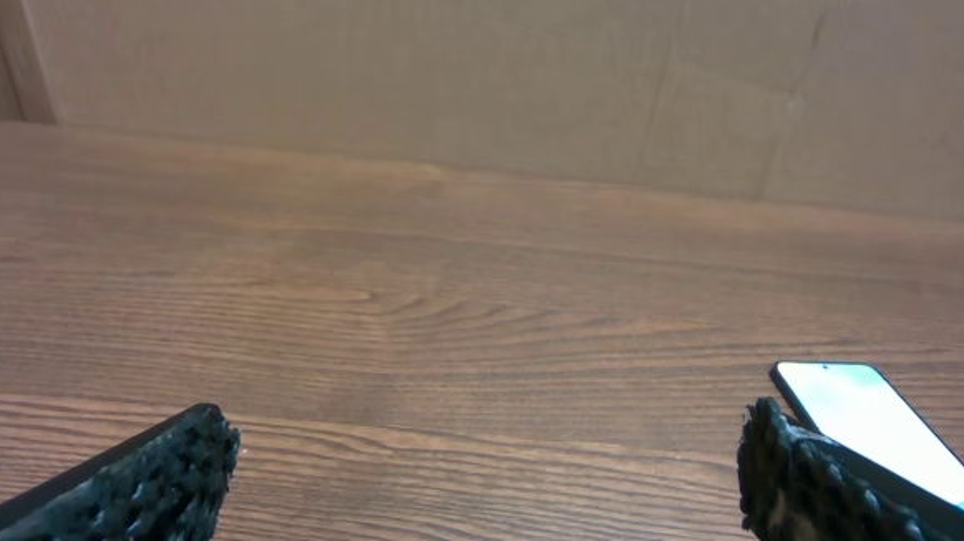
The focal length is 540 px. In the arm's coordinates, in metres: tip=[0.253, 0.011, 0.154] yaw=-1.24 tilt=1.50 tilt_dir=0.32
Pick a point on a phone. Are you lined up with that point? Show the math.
Phone: pixel (845, 400)
Going straight down, the gripper lands: below the image
Error right in the image: about 0.245 m
Error up in the image: about 0.180 m
Image right, in the arm's axes = (cos(yaw), sin(yaw)) = (cos(-1.24), sin(-1.24)) = (0.325, -0.946)
Image up, in the arm's axes = (-sin(yaw), cos(yaw)) = (0.946, 0.325)
Move = error right * image right + error up * image up = 0.245 * (0.325, -0.946) + 0.180 * (0.946, 0.325) = (0.250, -0.173) m
Goal = tip + move = (0.253, 0.011) + (0.250, -0.173) = (0.503, -0.162) m
Distance to move = sqrt(0.250^2 + (-0.173)^2) = 0.304 m
Lined up (within 0.02 m)? 0.304 >= 0.02, so no
